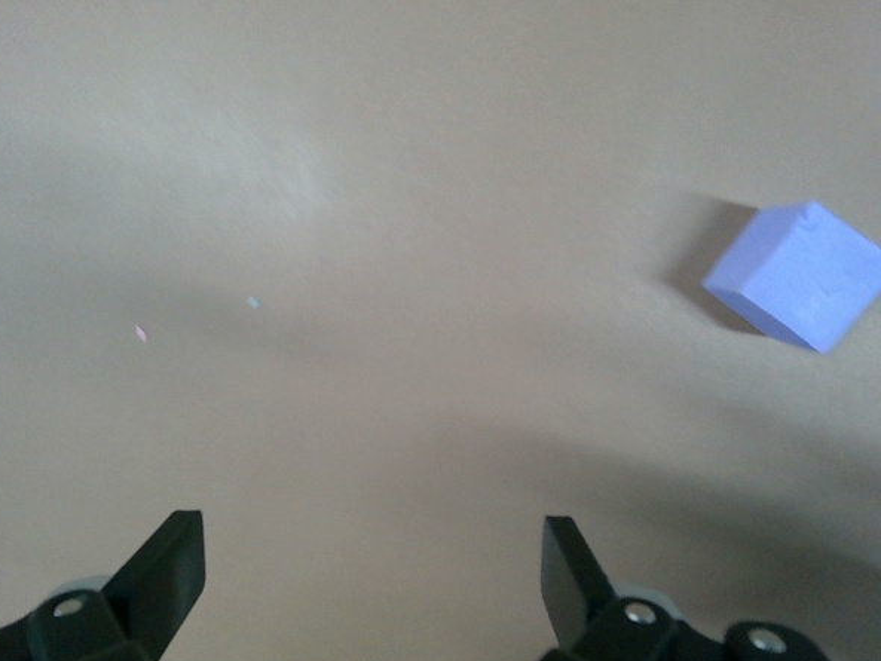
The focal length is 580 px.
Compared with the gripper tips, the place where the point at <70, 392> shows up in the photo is higher.
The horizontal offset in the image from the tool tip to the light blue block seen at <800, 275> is 224mm to the right.
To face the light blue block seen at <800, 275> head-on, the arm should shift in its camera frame up.
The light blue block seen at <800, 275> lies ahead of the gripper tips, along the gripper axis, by 157mm.
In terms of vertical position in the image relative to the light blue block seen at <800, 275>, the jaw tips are further down.
